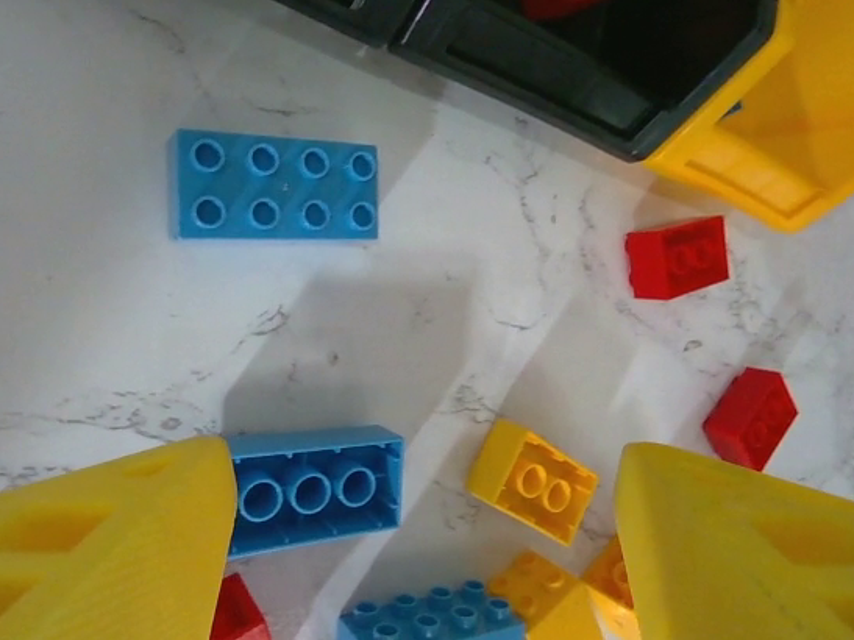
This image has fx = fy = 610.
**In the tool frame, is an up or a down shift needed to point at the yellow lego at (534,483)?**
down

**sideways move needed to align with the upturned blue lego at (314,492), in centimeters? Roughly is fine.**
left: 4 centimeters

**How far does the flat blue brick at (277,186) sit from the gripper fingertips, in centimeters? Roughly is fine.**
12 centimeters

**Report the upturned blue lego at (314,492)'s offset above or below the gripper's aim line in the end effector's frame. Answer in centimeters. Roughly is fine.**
down: 8 centimeters

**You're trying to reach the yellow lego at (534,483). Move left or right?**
right

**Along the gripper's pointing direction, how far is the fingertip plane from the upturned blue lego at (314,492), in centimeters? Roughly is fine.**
7 centimeters

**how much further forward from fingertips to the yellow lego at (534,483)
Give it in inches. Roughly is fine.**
4 inches

